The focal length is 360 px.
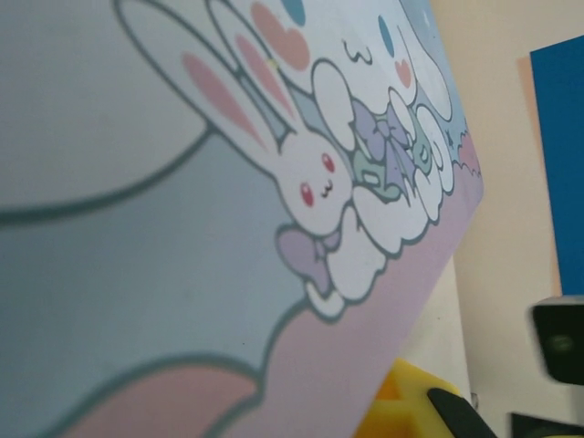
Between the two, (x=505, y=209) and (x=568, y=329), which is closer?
(x=568, y=329)

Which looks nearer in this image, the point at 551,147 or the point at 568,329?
the point at 568,329

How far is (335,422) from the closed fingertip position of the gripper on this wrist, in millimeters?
37

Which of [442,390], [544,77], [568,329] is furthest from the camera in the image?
[544,77]

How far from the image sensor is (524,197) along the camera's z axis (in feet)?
1.660

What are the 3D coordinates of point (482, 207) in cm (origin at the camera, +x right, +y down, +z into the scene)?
(28.4, -1.4, 53.5)

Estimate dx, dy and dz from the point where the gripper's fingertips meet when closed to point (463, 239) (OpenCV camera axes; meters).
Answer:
(0.262, 0.000, 0.459)

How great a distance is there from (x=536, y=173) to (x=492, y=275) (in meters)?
0.158

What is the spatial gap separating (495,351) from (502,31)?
1.548ft

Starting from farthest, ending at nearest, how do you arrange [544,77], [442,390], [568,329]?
[544,77] → [568,329] → [442,390]

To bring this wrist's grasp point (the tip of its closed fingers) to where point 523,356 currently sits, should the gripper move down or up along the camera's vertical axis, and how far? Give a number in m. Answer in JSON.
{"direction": "down", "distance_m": 0.170}

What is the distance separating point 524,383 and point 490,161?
0.333 metres

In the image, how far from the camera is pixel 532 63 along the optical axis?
0.492 meters

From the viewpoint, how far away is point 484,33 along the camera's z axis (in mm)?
518

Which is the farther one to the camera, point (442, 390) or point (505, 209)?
point (505, 209)

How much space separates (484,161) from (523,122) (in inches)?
2.78

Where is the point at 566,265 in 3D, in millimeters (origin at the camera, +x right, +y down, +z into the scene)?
(375, 67, 487)

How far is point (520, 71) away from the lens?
499 millimetres

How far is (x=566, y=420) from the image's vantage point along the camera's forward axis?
50.5 centimetres

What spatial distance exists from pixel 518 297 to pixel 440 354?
7.66 inches

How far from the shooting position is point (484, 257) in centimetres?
53.7

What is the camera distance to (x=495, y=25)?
20.15 inches

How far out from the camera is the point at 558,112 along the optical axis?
48.1cm

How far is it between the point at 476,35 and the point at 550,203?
266mm

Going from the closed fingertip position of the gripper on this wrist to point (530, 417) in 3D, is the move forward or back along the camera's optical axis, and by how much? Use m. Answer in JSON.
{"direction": "forward", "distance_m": 0.090}

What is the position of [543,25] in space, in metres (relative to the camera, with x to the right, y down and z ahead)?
(0.341, -0.261, 0.484)

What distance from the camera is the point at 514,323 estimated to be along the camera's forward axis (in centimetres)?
52.5
